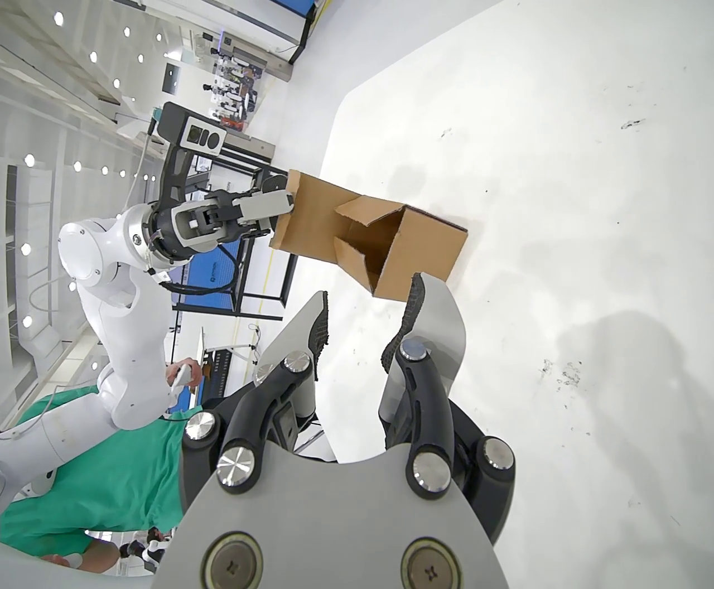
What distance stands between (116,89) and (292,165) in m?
3.728

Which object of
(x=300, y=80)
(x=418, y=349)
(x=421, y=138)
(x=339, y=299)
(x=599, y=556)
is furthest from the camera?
(x=300, y=80)

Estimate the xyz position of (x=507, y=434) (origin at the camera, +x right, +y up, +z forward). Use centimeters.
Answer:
(12.5, -11.2, 20.0)

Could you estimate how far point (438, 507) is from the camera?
5.4 cm

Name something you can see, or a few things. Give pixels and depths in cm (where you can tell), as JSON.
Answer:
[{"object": "brown carton", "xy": [425, 245], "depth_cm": 24.5}, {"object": "blue panel", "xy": [222, 278]}]

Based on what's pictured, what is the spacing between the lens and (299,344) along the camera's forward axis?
9.8cm

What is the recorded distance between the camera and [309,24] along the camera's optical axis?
10.172 ft

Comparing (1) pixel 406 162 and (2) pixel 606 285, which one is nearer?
(2) pixel 606 285

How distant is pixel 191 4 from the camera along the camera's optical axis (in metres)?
2.747

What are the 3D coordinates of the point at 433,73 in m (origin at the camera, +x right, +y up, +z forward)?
(0.113, 0.279, 0.330)

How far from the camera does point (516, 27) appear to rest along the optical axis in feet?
0.753

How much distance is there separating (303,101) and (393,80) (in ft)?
10.878

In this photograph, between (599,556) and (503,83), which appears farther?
(503,83)

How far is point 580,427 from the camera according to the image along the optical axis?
161 millimetres

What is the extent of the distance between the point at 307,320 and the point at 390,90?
1.501 feet

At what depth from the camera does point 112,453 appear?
688 mm

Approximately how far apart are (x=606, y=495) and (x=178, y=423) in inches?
39.40

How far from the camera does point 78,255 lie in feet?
0.934
